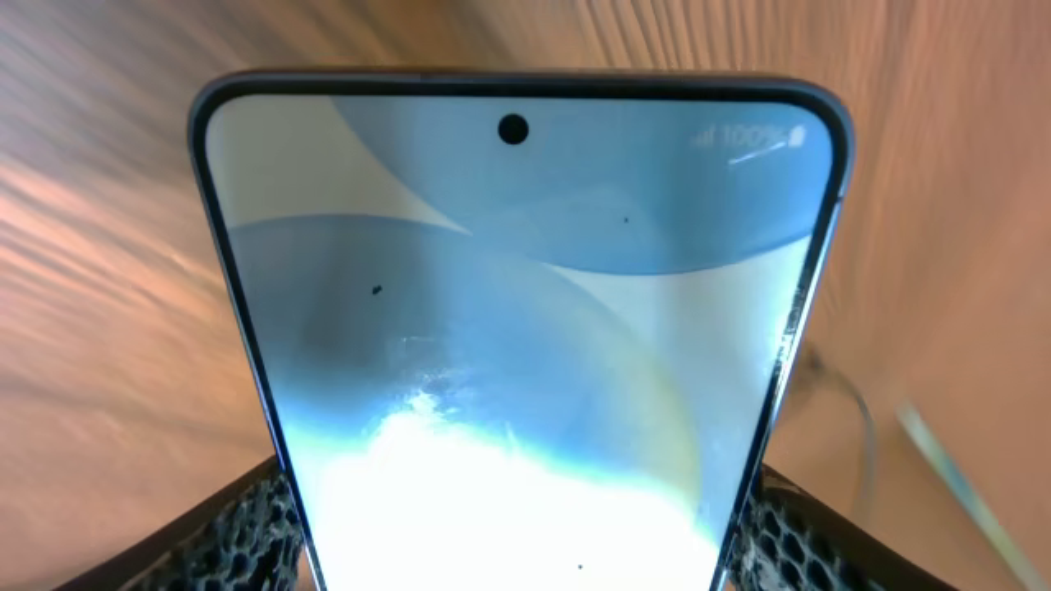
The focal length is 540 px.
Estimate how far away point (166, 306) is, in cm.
15.5
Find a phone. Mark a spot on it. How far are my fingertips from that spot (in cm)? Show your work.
Where the fingertips would meet: at (521, 485), depth ≈ 9.5 cm
Phone: at (523, 247), depth ≈ 6.2 cm
Ahead = object depth − fingertip depth = 6.2 − 9.5 = -3.3 cm
Right of the fingertips ≈ 0.0 cm
Down from the fingertips ≈ -3.9 cm
Distance = √(ahead² + right² + down²) = √((-3.3)² + 0.0² + (-3.9)²) = 5.1 cm
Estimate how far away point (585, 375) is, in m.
0.070
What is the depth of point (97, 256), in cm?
13.5
